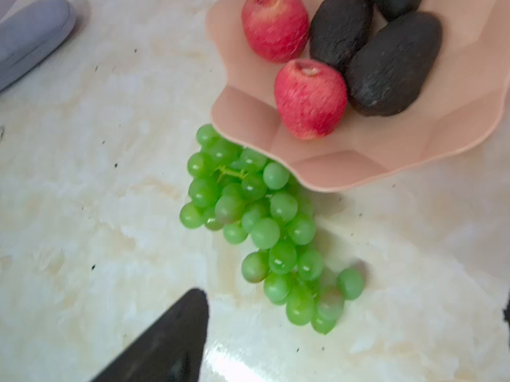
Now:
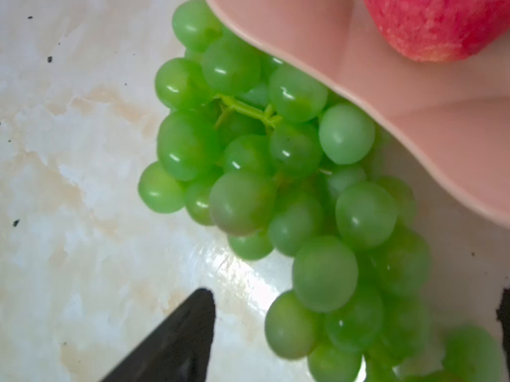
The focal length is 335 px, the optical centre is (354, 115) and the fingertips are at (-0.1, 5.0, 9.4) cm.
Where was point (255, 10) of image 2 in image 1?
[234, 126]
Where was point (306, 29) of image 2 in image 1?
[257, 131]
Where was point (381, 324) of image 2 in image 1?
[296, 259]
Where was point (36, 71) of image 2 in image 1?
[106, 173]
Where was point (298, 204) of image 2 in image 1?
[255, 207]
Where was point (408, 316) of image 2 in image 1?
[308, 255]
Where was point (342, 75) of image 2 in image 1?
[271, 149]
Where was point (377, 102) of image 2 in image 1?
[285, 158]
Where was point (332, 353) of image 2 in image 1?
[274, 278]
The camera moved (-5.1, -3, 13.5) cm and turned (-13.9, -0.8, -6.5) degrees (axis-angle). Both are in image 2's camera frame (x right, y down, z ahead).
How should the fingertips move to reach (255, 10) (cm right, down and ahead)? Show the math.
Match in image 1: (234, 126)
Lens distortion: small, but non-square pixels can throw off triangulation
Depth: about 9.9 cm
Right of the camera: about -2.9 cm
Down from the camera: about -2.9 cm
Offset = (right, down, depth) - fingertips = (-2.9, -2.9, 9.9) - (-0.1, 5.0, 9.4) = (-2.8, -7.9, 0.5) cm
Between the fingers? no
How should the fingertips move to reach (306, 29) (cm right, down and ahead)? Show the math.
Match in image 1: (257, 131)
Lens distortion: small
With the camera's turn undone = (257, 131) rotated by (13.9, 0.8, 6.5) degrees = (263, 38)
Shift in x = 263 - 306 = -43 px
Pixels from centre = 263 - 354 = -91 px
Depth = (focal length * move right - pixels from centre * move ahead) / shift = (335 * (-5.1) - (-91) * 13.5) / (-43) = (-1708.5 - (-1228.5)) / (-43) = -480 / (-43) = 11.2 cm
Right of the camera: about -1.6 cm
Down from the camera: about -2.7 cm
Offset = (right, down, depth) - fingertips = (-1.6, -2.7, 11.2) - (-0.1, 5.0, 9.4) = (-1.5, -7.7, 1.8) cm
Between the fingers? no
